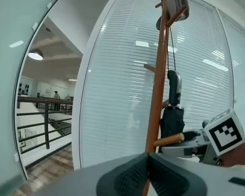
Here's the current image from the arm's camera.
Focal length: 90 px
| the folded black umbrella located at (171,121) to the brown wooden coat stand located at (158,73) straight line | 138 mm |
| the brown wooden coat stand located at (158,73) camera distance | 244 mm |
| the point at (183,32) or the folded black umbrella located at (171,121) farther away | the point at (183,32) |
